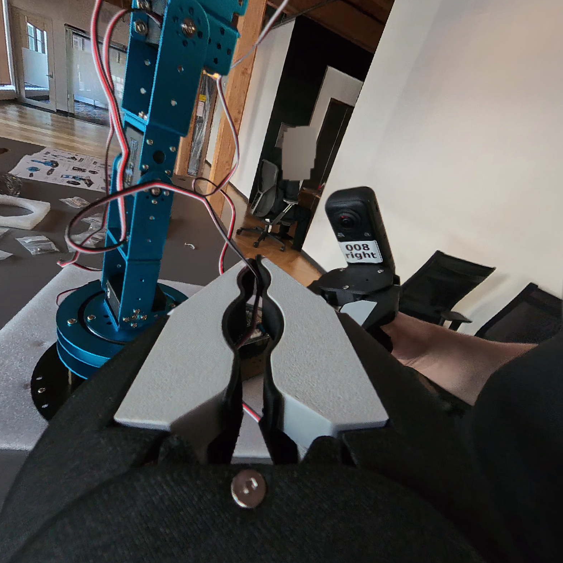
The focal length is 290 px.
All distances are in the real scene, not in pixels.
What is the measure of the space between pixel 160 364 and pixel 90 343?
17.7cm

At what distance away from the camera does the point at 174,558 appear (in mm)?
41

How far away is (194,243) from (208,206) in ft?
1.47

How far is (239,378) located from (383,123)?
346.3cm

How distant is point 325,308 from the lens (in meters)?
0.10

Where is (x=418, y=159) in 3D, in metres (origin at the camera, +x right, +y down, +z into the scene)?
(1.155, -1.053, 2.637)

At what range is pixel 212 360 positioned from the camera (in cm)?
7.8

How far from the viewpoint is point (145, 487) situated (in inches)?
1.88

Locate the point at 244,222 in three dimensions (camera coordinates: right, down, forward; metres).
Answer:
(-0.619, -0.937, 4.609)

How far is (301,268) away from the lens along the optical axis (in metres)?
3.65

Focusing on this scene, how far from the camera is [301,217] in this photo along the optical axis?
12.564ft

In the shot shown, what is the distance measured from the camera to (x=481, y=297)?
2.14 metres

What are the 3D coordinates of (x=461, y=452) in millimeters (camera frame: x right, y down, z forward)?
(37, 36, 63)

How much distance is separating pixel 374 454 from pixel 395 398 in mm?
16

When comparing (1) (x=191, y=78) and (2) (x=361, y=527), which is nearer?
(2) (x=361, y=527)

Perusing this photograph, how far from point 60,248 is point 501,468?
62.4 cm

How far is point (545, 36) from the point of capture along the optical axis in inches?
76.90

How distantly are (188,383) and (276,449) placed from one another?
0.719 ft

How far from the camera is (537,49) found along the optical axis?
1974 millimetres
